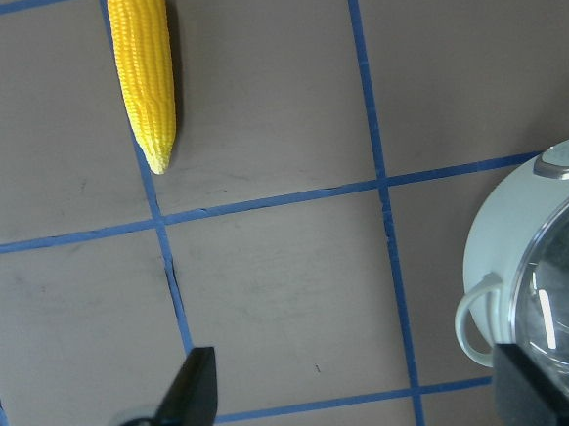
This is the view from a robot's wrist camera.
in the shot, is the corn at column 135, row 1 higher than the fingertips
yes

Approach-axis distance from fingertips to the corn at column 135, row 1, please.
10.4in

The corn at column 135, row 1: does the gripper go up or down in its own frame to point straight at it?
up

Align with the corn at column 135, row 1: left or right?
left

